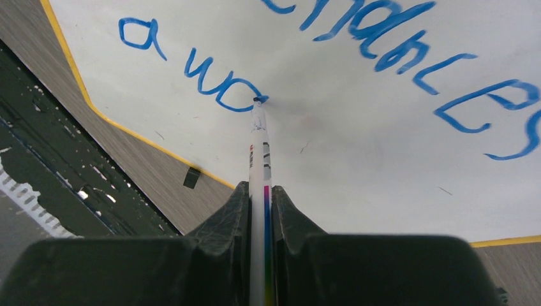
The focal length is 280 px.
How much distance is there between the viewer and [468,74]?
4.23 inches

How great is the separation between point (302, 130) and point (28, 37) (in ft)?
1.014

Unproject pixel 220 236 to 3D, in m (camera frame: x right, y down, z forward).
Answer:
(-0.014, 0.023, 0.080)

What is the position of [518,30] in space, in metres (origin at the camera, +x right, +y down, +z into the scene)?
(0.083, -0.041, 0.090)

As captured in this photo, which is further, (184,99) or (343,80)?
(184,99)

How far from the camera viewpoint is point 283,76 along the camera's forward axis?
0.478 feet

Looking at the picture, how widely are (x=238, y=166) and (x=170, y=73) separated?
10.6 cm

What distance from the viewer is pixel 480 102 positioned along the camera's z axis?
0.115 meters

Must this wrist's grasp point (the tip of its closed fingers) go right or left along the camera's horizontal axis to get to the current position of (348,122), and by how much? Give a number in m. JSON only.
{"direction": "right", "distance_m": 0.048}

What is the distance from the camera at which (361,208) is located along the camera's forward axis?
231mm

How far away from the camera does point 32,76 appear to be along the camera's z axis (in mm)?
294

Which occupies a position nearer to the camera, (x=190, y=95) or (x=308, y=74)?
(x=308, y=74)

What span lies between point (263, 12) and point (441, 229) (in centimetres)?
20.0

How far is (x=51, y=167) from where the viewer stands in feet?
1.061

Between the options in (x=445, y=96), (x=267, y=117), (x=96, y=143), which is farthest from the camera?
(x=96, y=143)

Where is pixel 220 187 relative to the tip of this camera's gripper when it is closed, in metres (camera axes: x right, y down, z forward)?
(-0.054, 0.020, 0.187)

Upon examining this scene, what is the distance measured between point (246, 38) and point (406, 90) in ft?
0.259

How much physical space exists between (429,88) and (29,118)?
1.262ft

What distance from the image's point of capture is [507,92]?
0.107 metres

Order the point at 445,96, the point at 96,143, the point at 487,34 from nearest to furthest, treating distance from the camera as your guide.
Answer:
the point at 487,34 → the point at 445,96 → the point at 96,143

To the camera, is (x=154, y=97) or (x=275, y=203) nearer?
(x=275, y=203)

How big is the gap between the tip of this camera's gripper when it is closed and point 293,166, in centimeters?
7.4

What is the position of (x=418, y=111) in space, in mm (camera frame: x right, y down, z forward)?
(72, -21, 131)

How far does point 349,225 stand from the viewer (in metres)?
0.269

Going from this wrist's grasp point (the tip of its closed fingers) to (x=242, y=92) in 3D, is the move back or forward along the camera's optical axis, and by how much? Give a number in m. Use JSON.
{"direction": "forward", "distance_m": 0.020}

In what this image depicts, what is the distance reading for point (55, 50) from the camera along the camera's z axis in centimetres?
28.8

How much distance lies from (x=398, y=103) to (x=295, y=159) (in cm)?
9.2
